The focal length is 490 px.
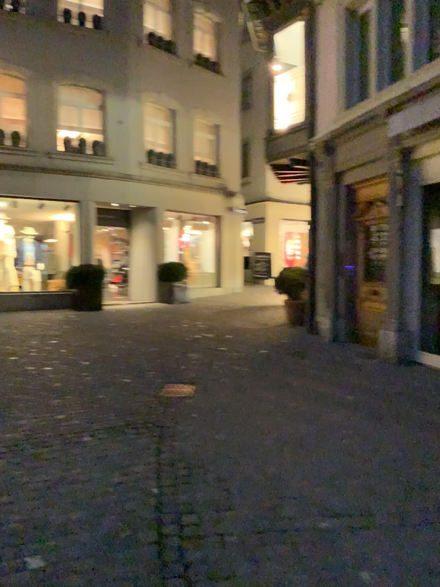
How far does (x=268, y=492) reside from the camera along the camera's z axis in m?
2.76

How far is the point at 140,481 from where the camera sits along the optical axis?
114 inches

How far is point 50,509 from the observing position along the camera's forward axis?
255 cm

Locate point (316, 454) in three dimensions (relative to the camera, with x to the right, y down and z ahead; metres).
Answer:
(0.66, 1.13, 3.30)

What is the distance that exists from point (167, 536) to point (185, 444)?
114 cm

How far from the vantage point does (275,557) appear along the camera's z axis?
85.4 inches

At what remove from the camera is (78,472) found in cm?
299

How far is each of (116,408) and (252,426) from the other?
124 cm

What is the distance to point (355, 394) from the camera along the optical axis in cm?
459

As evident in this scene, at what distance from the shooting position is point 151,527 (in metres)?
2.41

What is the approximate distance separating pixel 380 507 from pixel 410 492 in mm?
261

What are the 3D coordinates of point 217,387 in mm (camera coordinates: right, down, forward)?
(-14, 1028, 4984)

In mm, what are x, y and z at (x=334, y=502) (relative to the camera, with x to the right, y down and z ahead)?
(625, 1162, 2631)

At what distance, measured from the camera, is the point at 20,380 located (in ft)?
16.4

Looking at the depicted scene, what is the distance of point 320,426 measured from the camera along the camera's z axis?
150 inches
